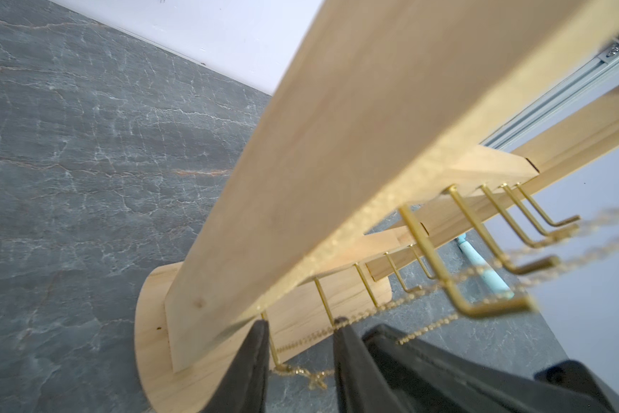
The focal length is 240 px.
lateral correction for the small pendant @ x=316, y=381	right
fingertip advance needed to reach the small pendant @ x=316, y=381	4.7 centimeters
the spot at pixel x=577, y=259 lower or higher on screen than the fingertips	higher
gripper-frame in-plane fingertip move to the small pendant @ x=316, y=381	right 1.6 centimeters, then down 12.4 centimeters
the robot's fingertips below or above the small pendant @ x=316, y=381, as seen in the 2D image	above
